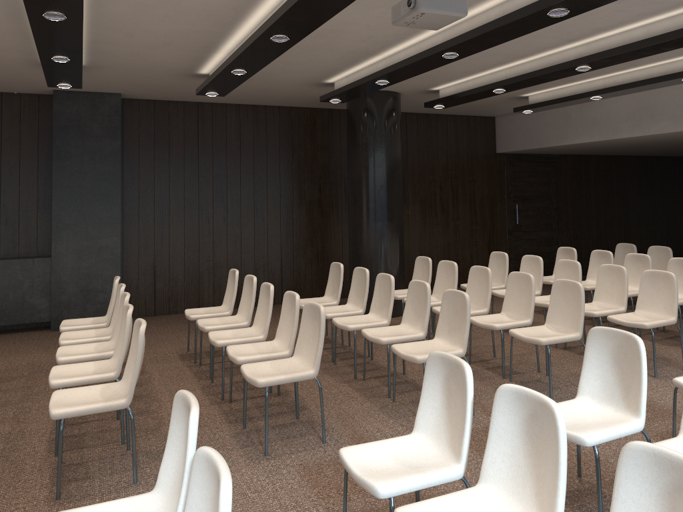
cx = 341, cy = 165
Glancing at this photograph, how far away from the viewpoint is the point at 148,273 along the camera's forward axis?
8.44 m

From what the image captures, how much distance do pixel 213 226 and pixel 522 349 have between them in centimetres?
477

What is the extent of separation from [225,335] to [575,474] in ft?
9.89

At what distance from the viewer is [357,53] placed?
603 centimetres

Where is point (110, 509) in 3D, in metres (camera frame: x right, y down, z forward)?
(-0.90, 1.34, 2.28)

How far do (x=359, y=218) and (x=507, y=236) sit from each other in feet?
13.7

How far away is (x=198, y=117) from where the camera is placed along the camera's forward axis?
8872mm

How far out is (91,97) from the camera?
7897 mm

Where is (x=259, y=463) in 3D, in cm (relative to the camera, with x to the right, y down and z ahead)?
(-52, 188, 369)

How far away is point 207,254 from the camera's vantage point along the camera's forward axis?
8.80 m

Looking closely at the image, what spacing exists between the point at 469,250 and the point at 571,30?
609cm

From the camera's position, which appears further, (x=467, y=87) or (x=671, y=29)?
(x=467, y=87)

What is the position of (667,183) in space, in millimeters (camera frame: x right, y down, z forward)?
(7262, 398, 13002)

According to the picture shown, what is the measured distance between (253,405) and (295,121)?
545 centimetres

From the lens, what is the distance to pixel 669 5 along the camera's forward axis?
466 cm

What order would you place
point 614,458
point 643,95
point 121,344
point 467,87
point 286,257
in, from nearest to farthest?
point 614,458
point 121,344
point 467,87
point 643,95
point 286,257

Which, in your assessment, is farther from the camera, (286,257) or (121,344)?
(286,257)

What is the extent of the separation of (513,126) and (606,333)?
770 cm

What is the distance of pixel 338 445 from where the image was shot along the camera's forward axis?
3.94m

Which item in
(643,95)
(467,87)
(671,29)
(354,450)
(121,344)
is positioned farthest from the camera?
(643,95)

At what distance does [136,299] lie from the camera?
8360 millimetres

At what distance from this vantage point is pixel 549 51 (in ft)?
20.1

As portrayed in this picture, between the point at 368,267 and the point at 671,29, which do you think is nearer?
the point at 671,29
